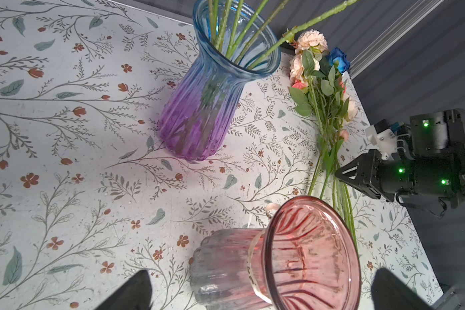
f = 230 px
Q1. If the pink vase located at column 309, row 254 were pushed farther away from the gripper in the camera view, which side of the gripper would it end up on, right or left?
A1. Right

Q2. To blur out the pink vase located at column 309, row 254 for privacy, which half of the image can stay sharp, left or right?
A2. Left

